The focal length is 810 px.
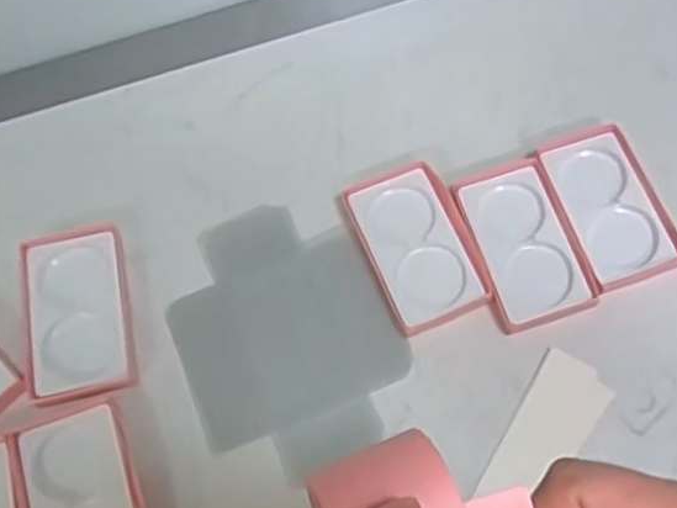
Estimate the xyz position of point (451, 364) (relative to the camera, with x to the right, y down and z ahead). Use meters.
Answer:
(0.096, 0.093, 0.672)

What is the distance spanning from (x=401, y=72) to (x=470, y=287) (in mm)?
229

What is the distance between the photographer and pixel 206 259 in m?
0.732

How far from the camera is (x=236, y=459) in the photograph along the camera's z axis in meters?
0.663

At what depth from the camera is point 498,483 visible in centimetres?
63.5

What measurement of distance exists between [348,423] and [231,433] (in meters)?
0.097

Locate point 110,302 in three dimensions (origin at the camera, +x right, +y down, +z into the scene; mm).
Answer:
(-191, 41, 709)

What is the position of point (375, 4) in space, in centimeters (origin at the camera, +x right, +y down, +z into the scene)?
(4.4, -28.4, 91.8)

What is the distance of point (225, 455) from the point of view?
66.6 cm

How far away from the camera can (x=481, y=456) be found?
0.643m

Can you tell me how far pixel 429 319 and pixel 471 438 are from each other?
104 mm

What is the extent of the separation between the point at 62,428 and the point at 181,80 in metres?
0.341

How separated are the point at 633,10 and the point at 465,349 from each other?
1.265 feet

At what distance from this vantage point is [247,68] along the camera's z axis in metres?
0.806

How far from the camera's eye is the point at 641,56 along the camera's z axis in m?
0.759

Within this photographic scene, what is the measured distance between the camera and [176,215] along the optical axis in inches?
29.46

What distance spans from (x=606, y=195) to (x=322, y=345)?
28.3 cm

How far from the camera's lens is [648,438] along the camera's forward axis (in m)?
0.635

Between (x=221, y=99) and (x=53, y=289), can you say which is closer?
(x=53, y=289)
